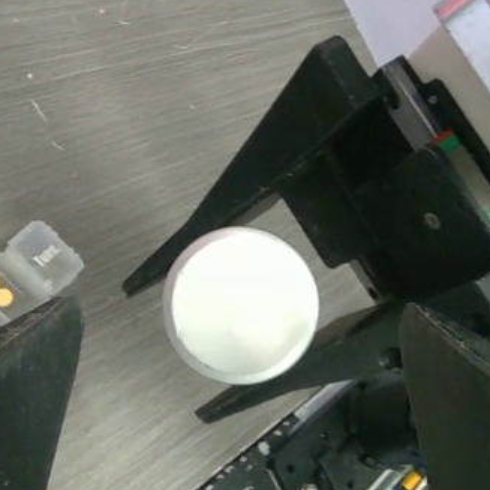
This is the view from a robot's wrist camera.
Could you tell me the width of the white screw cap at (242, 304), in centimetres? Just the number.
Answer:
4.4
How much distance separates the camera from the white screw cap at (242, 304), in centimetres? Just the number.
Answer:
16.5
